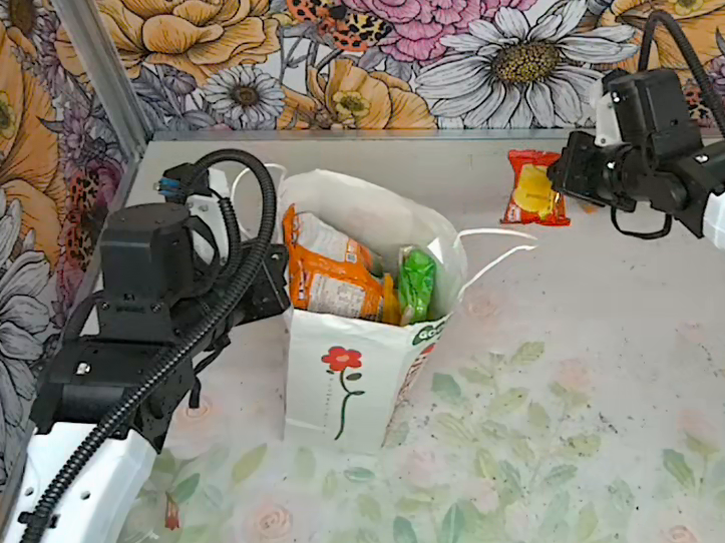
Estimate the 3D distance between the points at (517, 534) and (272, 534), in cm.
27.1
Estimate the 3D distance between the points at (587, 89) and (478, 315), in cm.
41.9
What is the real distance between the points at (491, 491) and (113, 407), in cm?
50.3
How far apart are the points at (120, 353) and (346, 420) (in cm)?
36.1
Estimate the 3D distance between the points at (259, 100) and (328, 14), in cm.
21.0
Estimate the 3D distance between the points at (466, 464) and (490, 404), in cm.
8.1
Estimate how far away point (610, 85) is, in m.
0.712
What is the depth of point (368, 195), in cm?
81.0
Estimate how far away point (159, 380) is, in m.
0.468
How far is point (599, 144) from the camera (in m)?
0.804
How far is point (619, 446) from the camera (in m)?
0.911
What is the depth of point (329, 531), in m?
0.841
